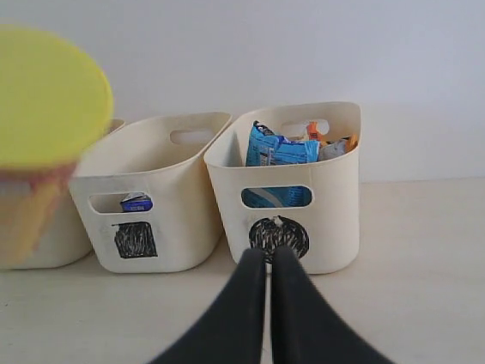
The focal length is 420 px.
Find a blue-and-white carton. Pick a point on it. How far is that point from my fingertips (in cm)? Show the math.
Where the fingertips would meet: at (270, 278), depth ≈ 12.0 cm
Blue-and-white carton: at (136, 202), depth ≈ 50.2 cm
Forward = object depth - fingertip depth = 50.2 - 12.0 = 38.2 cm
Right of the fingertips ≈ -16.0 cm
Down from the fingertips ≈ 1.1 cm
Distance = sqrt(forward^2 + right^2 + down^2) = sqrt(38.2^2 + (-16.0)^2 + 1.1^2) = 41.4 cm
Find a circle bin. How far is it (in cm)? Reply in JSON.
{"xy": [330, 225], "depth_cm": 45.9}
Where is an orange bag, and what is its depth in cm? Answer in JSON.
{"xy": [312, 131], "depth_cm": 59.3}
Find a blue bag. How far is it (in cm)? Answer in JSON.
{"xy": [278, 149], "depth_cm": 50.5}
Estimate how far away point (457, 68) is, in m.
0.595
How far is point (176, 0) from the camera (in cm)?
62.4
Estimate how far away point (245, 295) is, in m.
0.088
